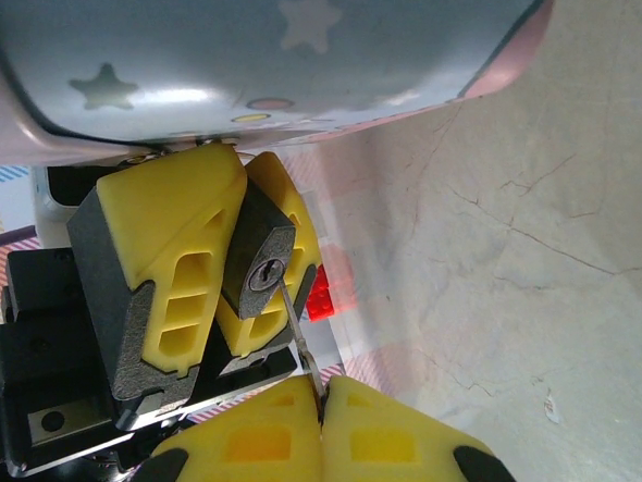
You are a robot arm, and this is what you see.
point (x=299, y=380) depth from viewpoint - 9 cm.
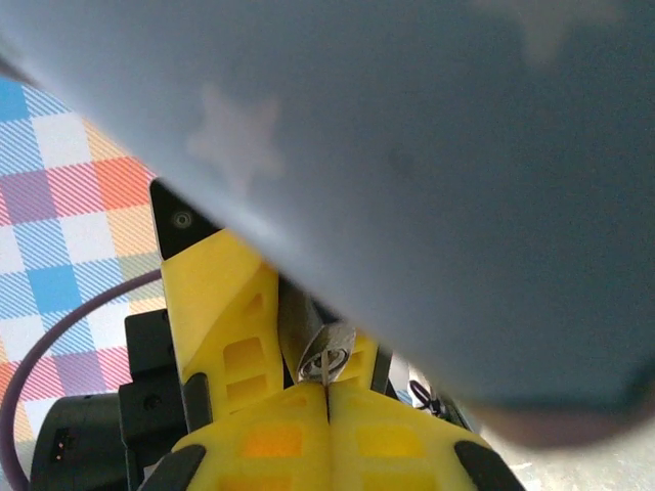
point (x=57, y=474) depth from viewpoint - 17 cm.
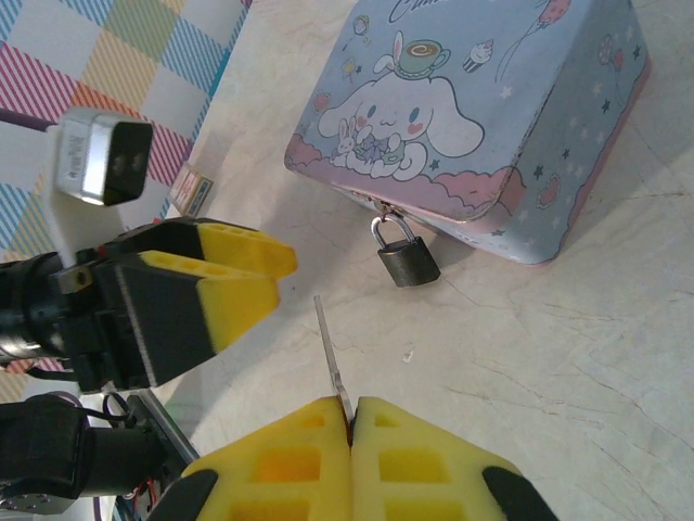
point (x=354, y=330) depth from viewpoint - 30 cm.
